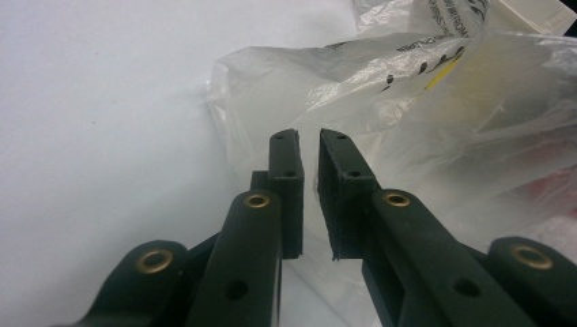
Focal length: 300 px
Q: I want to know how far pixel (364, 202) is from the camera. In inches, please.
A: 3.2 inches.
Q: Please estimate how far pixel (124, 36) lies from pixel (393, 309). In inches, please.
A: 7.6 inches.
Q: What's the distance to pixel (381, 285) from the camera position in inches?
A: 2.6 inches.
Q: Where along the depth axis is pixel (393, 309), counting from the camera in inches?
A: 2.4 inches.
